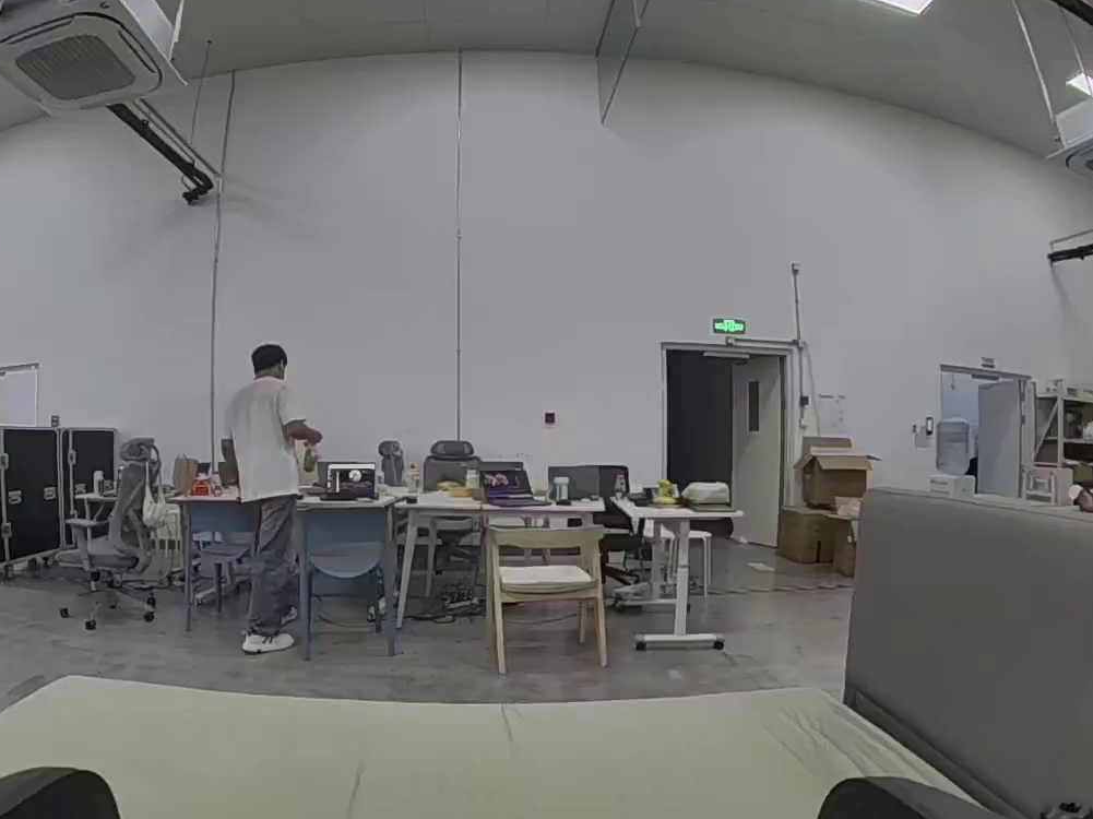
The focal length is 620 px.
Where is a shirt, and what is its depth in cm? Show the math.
Pixel: (264, 406)
Edge pixels: (262, 499), (266, 375)
Size in pixels = √((266 − 262)² + (499 − 375)²) = 124 px
True size ≈ 68.0 cm
Depth = focal length × true size ÷ size in pixels = 620 × 68.0 ÷ 124 = 340.0 cm
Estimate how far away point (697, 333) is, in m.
5.96
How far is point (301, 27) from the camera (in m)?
5.11
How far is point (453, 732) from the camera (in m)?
1.25
